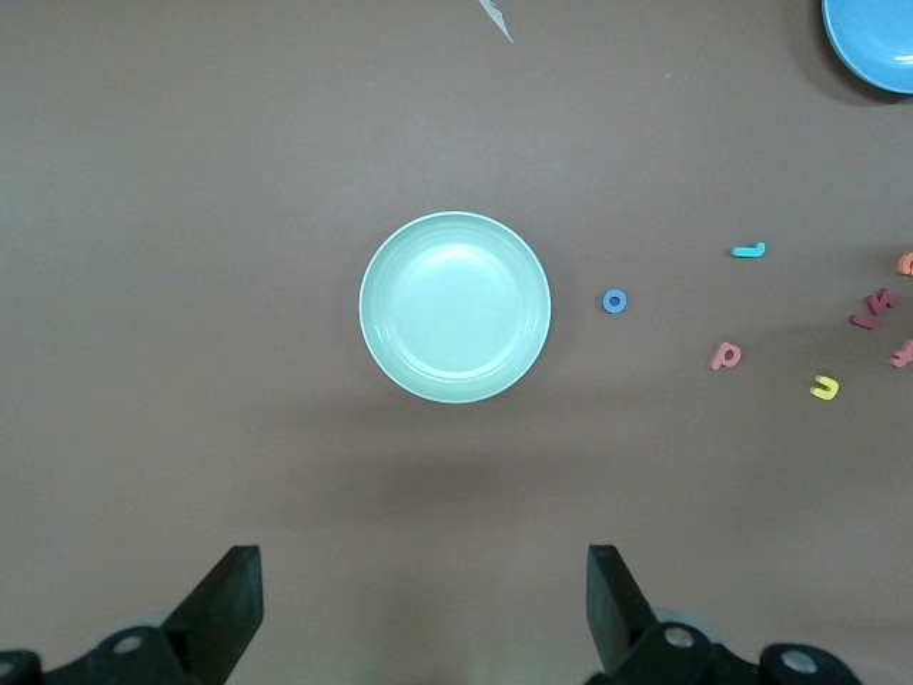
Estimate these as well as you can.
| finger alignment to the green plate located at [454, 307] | Right: 0.003 meters / up: 0.068 meters. |
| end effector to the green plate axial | 0.428 meters. |
